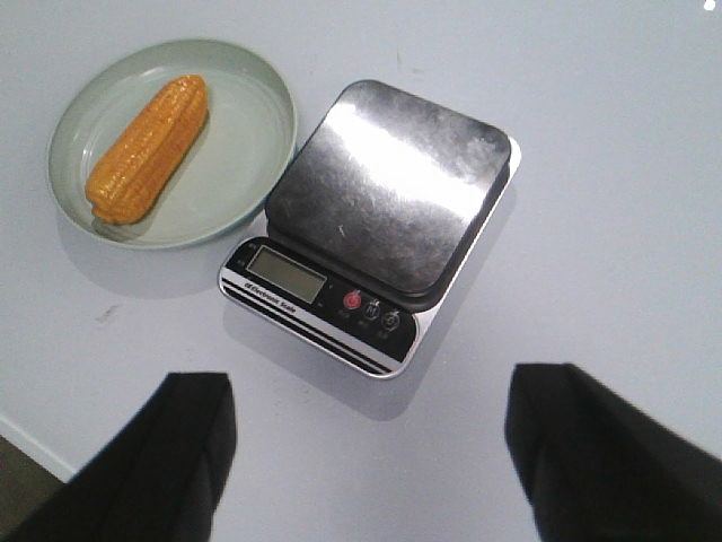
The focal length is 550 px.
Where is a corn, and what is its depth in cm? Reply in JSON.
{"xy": [126, 181], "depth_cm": 40.1}
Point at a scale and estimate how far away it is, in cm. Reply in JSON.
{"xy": [352, 259], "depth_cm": 36.5}
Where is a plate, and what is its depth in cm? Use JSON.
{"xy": [241, 151], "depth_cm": 44.9}
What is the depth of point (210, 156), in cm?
44.9
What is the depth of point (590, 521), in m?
0.073
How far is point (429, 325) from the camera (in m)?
0.355
